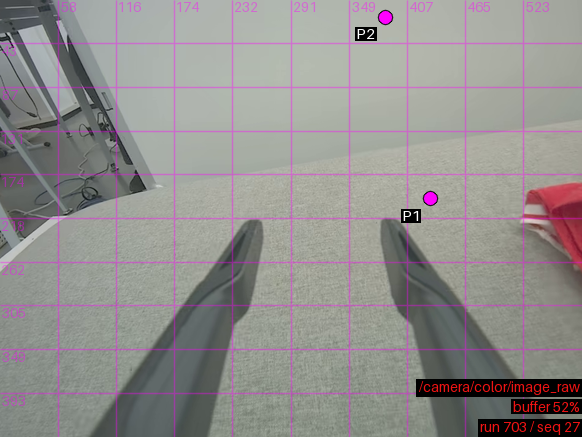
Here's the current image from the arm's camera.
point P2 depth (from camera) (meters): 0.501
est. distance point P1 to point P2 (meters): 0.403
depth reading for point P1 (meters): 0.280
